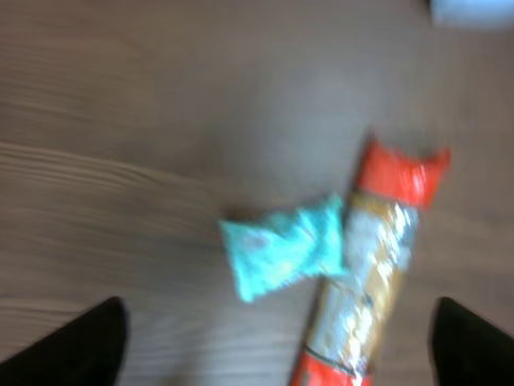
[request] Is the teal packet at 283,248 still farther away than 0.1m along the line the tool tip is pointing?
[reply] Yes
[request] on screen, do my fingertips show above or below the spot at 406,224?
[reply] Below
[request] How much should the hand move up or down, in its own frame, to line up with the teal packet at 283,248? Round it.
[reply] Down 0.13m
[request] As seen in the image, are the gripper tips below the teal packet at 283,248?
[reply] Yes
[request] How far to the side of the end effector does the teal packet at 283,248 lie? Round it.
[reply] Right 0.01m
